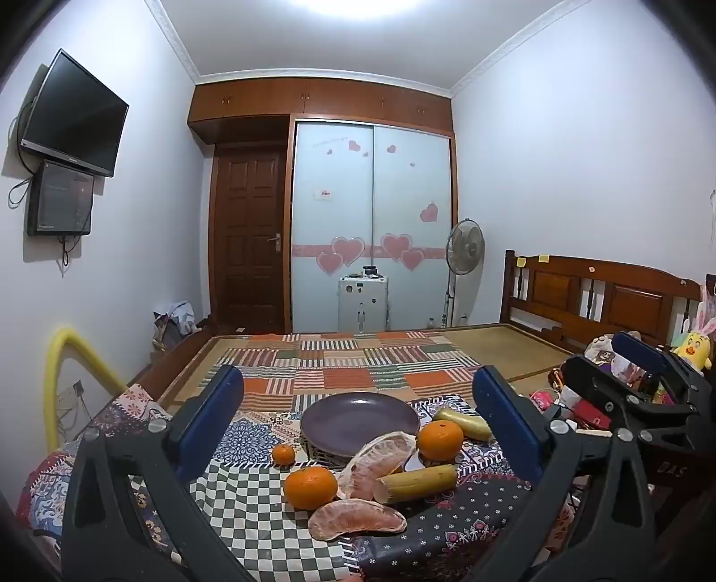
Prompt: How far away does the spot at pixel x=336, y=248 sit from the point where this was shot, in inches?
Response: Depth: 90.3 inches.

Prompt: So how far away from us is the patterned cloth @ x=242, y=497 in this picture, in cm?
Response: The depth is 24.6 centimeters.

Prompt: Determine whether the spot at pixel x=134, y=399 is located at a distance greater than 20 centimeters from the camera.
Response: Yes

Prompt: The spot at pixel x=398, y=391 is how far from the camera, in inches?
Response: Looks like 35.3 inches.

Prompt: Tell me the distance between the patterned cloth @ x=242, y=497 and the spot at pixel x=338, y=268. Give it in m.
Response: It's about 2.112 meters.

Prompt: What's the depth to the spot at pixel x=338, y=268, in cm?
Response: It's roughly 231.4 centimeters from the lens.

